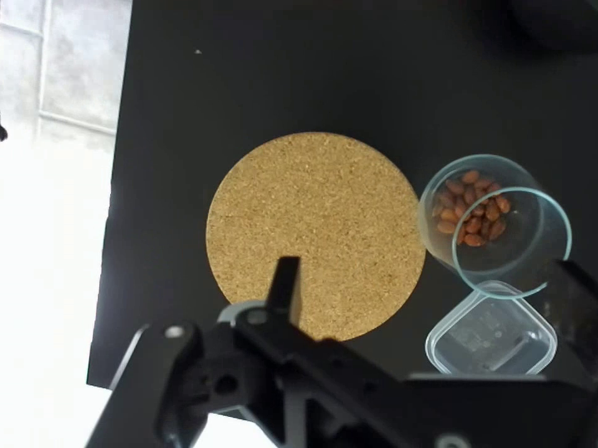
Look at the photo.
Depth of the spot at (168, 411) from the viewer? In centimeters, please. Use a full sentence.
The distance from the camera to the spot at (168, 411) is 8.5 centimetres.
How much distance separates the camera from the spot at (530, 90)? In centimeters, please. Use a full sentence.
The camera sees the spot at (530, 90) at a depth of 34.2 centimetres.
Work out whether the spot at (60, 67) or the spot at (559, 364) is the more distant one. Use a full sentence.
Of the spot at (60, 67) and the spot at (559, 364), the camera is farther from the spot at (60, 67).
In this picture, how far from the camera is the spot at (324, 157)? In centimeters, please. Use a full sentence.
From the lens, the spot at (324, 157) is about 36.2 centimetres away.
